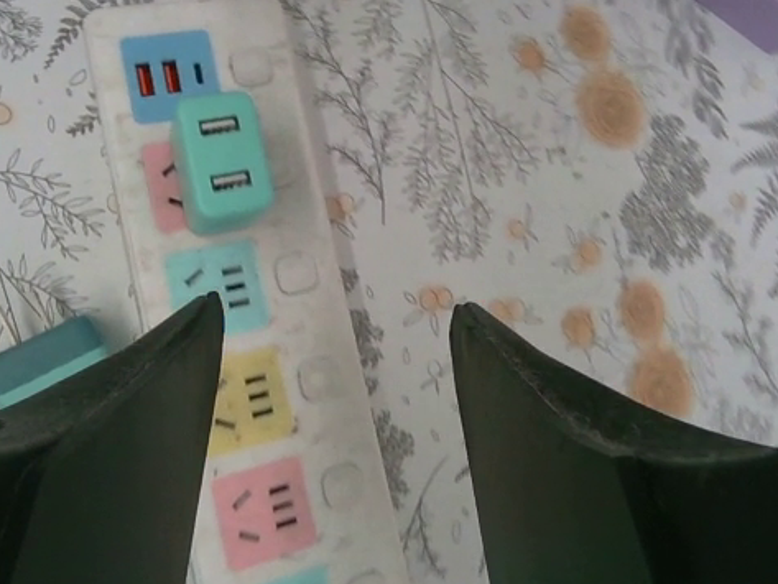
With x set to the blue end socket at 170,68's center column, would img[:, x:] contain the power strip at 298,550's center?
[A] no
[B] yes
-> [B]
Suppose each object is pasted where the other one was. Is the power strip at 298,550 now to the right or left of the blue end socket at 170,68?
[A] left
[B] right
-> [A]
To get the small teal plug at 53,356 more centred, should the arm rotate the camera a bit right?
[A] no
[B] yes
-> [A]
